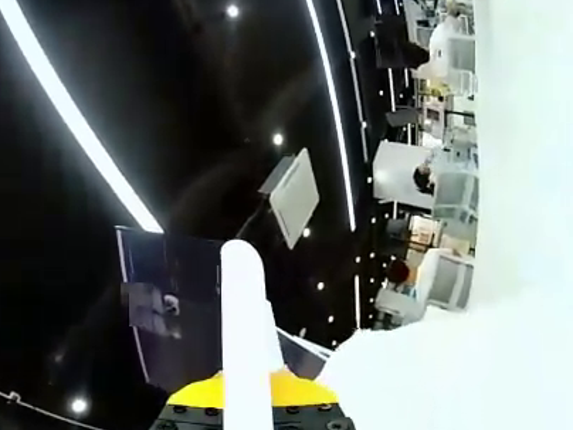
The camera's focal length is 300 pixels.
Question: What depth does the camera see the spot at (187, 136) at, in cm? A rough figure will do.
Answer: about 248 centimeters

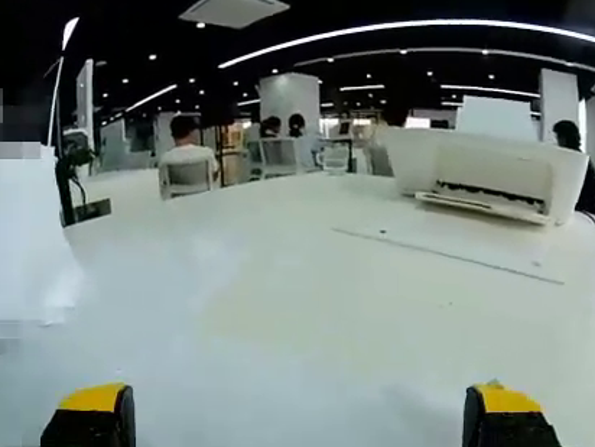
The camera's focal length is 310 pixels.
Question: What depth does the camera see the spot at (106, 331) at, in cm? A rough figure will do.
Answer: about 17 centimeters

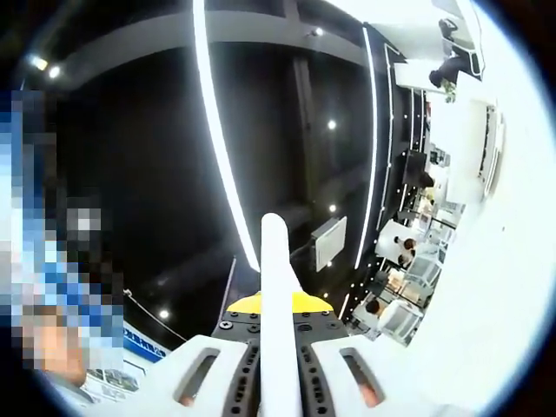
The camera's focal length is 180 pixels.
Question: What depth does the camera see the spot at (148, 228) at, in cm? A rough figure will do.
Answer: about 170 centimeters

